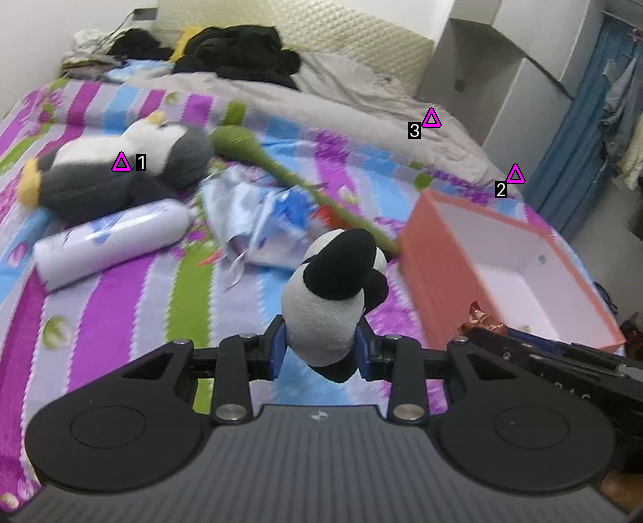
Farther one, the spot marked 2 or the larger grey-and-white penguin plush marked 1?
The spot marked 2 is deeper.
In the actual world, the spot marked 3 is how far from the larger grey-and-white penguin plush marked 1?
Best guess: 1.207 m.
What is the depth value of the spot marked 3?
Roughly 1.152 m.
